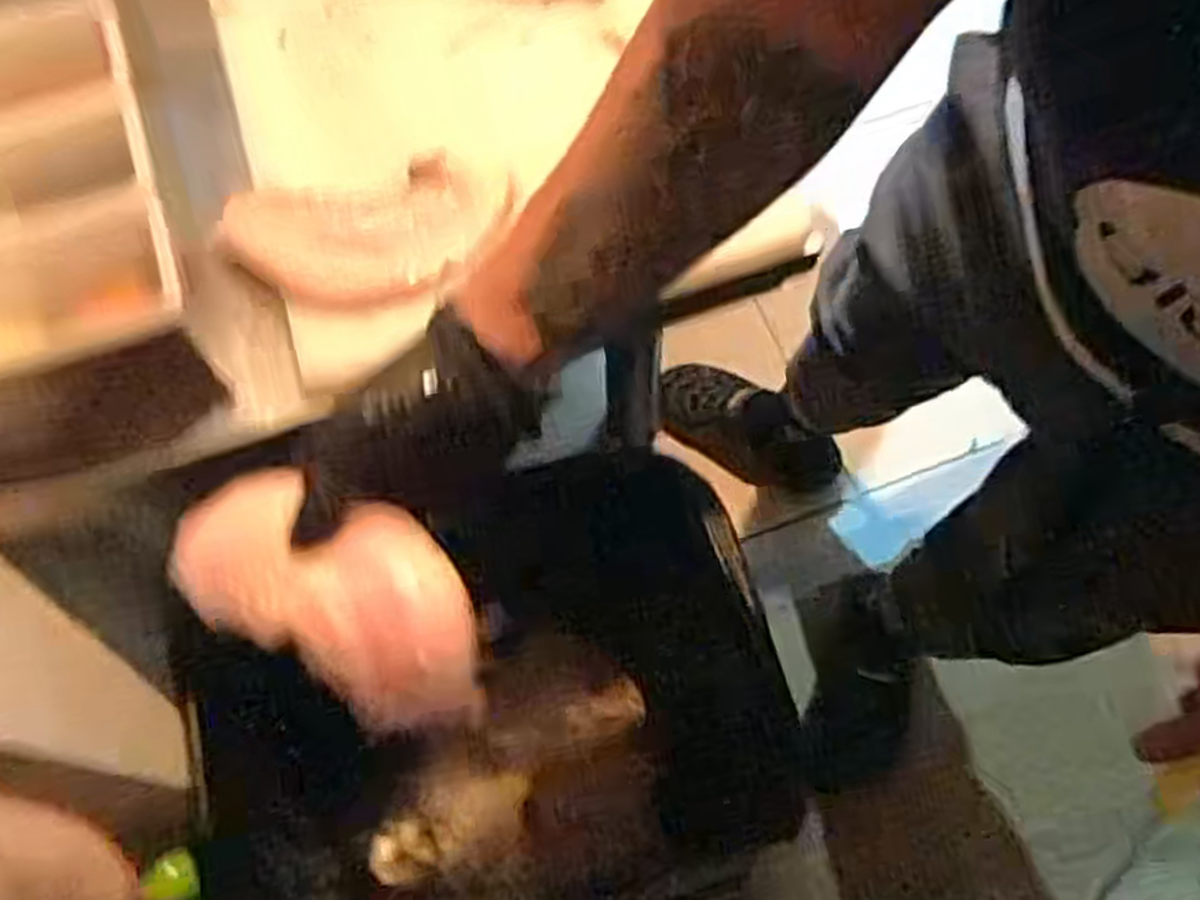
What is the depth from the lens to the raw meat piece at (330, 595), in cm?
42.3
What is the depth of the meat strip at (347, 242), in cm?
53.4
